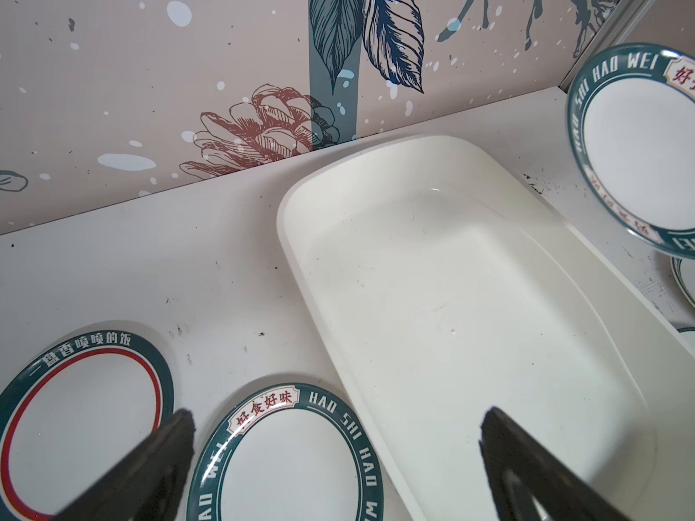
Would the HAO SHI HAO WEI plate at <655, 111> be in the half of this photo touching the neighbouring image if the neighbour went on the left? no
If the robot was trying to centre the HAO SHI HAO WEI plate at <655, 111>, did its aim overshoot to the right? no
